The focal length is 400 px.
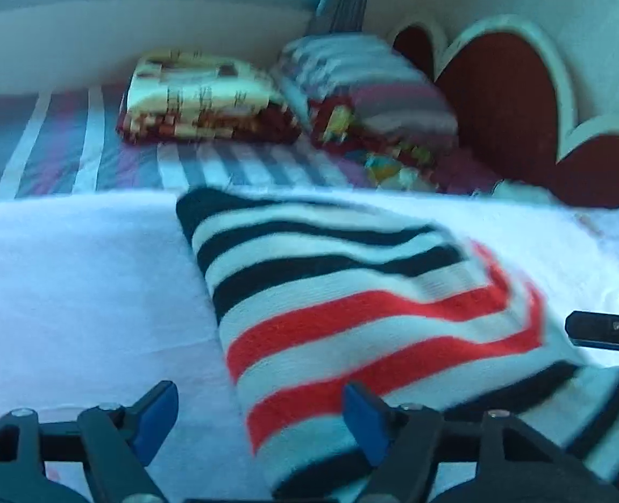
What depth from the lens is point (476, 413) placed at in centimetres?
16.3

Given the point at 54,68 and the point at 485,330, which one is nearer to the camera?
the point at 485,330

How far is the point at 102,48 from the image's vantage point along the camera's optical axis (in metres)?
1.248

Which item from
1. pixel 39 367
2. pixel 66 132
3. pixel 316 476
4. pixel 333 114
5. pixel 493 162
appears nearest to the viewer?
pixel 316 476

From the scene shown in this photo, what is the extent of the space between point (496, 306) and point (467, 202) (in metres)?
0.263

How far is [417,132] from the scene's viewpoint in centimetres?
122.9

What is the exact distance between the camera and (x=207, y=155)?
98.6 cm

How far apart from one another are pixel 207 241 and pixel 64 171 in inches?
31.27

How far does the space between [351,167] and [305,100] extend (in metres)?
0.340

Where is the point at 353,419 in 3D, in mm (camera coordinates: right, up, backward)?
(15, -55, -124)

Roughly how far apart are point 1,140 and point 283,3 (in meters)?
1.227

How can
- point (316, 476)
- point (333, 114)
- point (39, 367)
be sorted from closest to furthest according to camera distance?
point (316, 476) → point (39, 367) → point (333, 114)

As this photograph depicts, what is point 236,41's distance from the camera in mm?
1479

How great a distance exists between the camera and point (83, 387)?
16.1 centimetres

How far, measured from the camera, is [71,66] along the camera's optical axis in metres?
1.220

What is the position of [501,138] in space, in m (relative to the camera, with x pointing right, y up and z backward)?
(0.715, 0.429, -1.316)

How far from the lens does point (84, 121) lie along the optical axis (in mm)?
1039

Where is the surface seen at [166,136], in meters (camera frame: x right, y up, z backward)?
(-0.372, 0.316, -0.989)

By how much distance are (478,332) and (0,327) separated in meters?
0.272

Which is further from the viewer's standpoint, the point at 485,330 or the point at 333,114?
the point at 333,114

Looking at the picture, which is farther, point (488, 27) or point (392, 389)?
point (488, 27)

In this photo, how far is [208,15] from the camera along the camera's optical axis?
1372 millimetres

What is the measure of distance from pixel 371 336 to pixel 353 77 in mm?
1197
